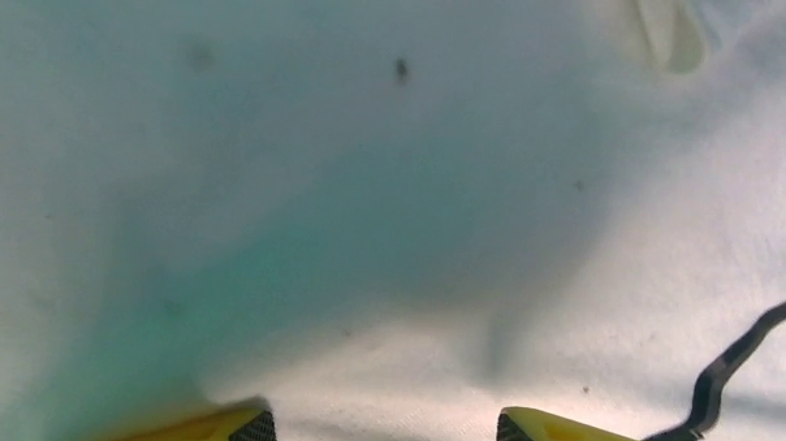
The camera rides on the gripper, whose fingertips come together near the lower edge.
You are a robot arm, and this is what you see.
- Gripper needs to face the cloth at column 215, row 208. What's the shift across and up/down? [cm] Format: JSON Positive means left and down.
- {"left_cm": 2.4, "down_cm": -4.4}
